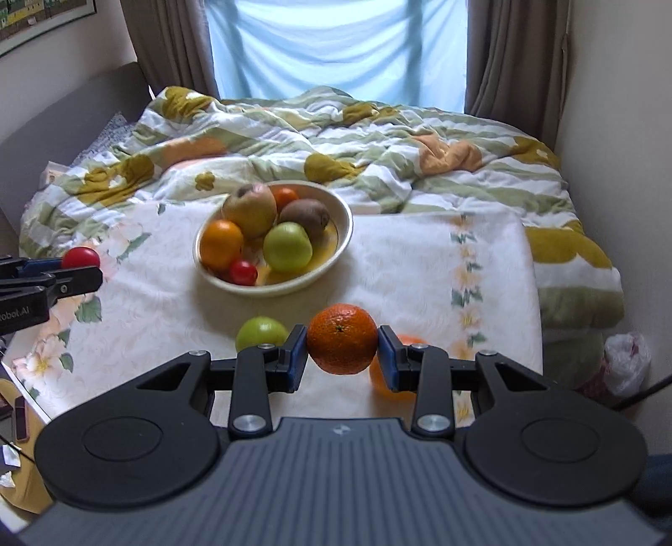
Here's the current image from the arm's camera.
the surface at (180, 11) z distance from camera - 100.6 centimetres
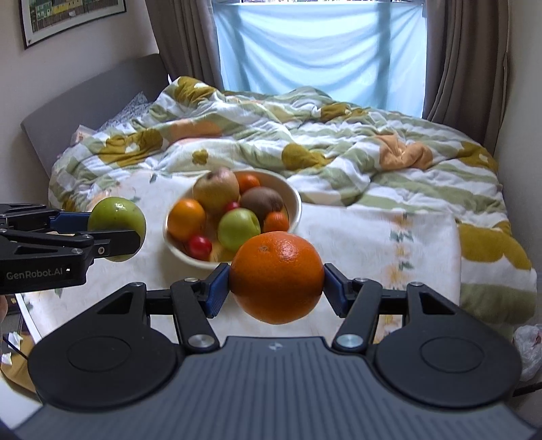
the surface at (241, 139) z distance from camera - 95.9 centimetres
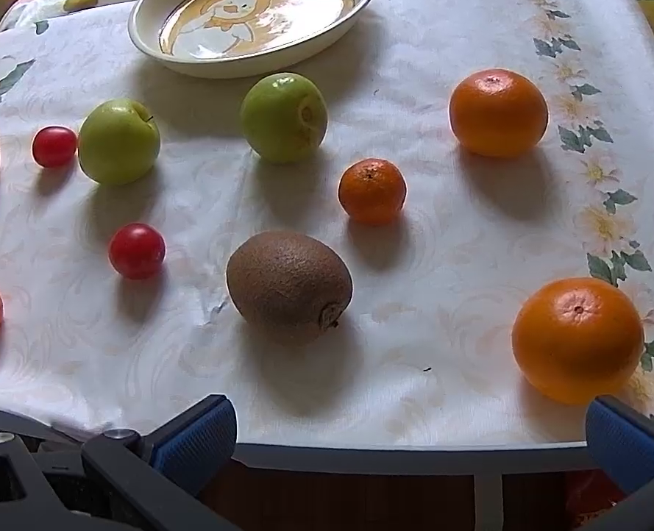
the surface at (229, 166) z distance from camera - 33.1 centimetres
